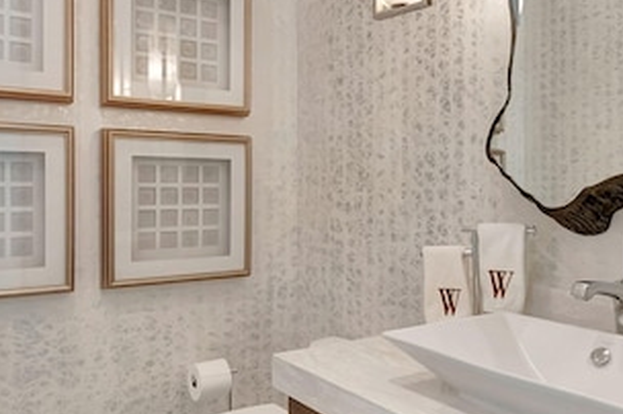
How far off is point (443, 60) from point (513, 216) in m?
0.51

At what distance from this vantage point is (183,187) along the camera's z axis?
2.19 m

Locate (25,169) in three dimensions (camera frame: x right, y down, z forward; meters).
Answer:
(-0.89, -0.12, 1.92)

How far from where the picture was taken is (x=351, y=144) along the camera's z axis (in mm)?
2124

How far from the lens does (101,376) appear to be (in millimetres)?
2071

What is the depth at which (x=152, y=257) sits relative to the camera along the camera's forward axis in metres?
2.13

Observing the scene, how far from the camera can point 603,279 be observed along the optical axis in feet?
4.53

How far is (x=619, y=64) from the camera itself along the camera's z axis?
1.33 meters

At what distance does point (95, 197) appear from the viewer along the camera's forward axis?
6.72 feet

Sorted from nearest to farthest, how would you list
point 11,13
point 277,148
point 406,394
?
point 406,394
point 11,13
point 277,148

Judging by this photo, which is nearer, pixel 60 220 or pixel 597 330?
pixel 597 330

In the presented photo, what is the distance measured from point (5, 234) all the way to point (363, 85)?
1.24 meters

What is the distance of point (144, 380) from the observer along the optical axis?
2143 millimetres

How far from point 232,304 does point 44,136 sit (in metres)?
0.89

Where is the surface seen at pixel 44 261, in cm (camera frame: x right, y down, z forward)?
(-85, 17, 195)

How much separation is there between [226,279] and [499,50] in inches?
49.9

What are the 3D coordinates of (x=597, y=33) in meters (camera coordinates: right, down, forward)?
(0.65, -0.39, 1.36)

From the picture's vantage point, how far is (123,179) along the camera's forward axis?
206cm

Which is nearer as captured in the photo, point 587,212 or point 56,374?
point 587,212

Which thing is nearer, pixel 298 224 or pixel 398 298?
pixel 398 298

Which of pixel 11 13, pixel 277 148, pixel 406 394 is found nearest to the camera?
pixel 406 394

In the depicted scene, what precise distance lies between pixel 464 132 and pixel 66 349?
143cm

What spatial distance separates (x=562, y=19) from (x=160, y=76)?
1.32 metres
